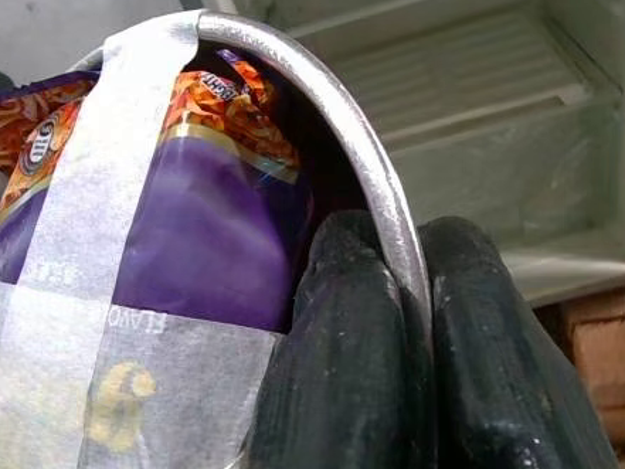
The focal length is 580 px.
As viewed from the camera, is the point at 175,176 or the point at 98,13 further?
the point at 98,13

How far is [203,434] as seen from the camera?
9.8 centimetres

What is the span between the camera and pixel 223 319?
0.101 m

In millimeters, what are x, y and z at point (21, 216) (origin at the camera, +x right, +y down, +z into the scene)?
(-63, -4, 129)

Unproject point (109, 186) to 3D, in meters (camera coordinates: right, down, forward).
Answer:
(-0.038, -0.009, 0.111)

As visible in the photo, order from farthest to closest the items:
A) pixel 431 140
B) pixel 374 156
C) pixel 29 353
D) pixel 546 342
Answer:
1. pixel 431 140
2. pixel 29 353
3. pixel 374 156
4. pixel 546 342

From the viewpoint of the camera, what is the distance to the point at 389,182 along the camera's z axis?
82 millimetres

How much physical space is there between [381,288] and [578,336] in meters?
0.740

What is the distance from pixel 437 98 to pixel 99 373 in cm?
63.3

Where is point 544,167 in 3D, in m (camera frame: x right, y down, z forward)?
(0.291, -0.084, 0.686)

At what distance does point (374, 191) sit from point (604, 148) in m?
0.685

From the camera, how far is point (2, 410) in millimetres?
115

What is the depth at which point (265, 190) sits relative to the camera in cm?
10.9

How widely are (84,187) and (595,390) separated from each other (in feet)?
2.323

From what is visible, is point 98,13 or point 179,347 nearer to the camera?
point 179,347

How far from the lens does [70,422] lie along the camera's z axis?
10.4 centimetres

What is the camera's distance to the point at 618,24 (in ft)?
1.843

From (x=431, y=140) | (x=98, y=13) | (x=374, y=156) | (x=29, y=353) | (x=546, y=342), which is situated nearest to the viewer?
(x=546, y=342)

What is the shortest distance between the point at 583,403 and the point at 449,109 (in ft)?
2.068

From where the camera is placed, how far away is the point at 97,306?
105 millimetres

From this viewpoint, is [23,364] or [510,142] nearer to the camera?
[23,364]

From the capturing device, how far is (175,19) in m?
0.117

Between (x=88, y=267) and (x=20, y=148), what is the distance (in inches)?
2.22
